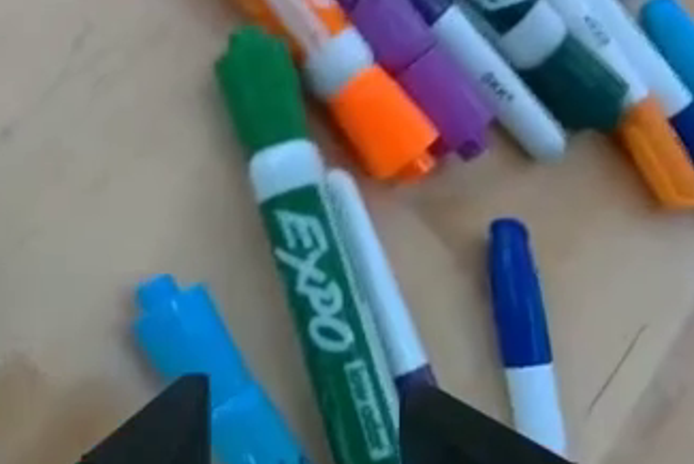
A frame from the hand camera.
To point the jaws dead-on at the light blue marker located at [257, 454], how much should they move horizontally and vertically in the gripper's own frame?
0.4 inches left and 0.9 inches down

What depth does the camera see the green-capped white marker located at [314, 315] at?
5.8 inches

